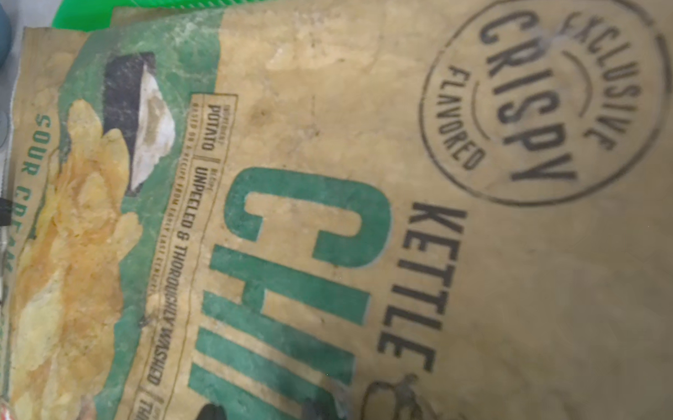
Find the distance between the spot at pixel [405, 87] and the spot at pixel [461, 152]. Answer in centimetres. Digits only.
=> 2.2
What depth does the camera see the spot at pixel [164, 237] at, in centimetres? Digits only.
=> 12.6
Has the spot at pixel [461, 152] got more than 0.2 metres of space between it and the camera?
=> No.
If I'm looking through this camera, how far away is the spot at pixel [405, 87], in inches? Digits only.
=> 4.2
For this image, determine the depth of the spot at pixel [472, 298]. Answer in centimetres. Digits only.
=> 9.6
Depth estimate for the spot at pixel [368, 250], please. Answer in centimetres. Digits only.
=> 10.4
